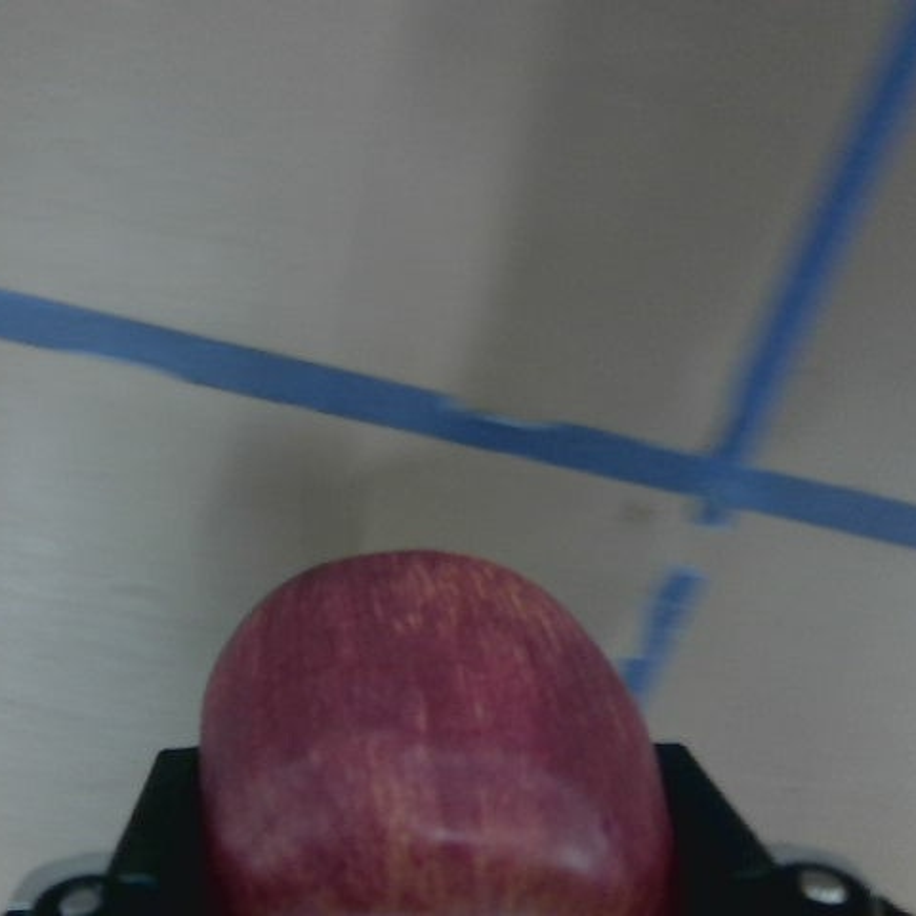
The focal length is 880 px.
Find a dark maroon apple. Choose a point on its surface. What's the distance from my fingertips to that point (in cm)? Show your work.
Where the fingertips would meet: pixel (417, 779), depth ≈ 16.0 cm
Dark maroon apple: pixel (426, 745), depth ≈ 12.9 cm
Forward = object depth - fingertip depth = 12.9 - 16.0 = -3.1 cm
Right of the fingertips ≈ -0.1 cm
Down from the fingertips ≈ -1.6 cm
Total distance = √(forward² + right² + down²) = √((-3.1)² + (-0.1)² + (-1.6)²) = 3.5 cm
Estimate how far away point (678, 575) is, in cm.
20.5
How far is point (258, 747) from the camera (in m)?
0.138
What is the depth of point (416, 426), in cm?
19.1
